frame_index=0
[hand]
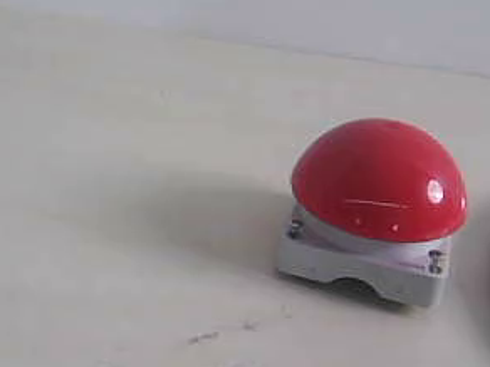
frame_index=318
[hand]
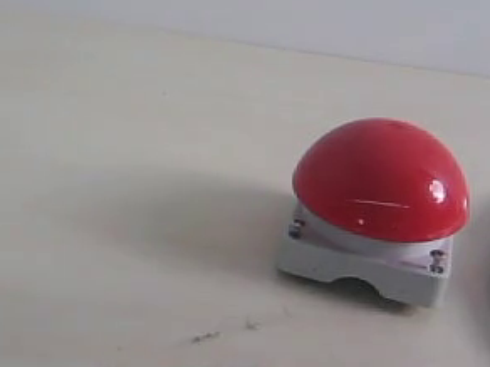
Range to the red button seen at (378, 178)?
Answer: 41.0 cm
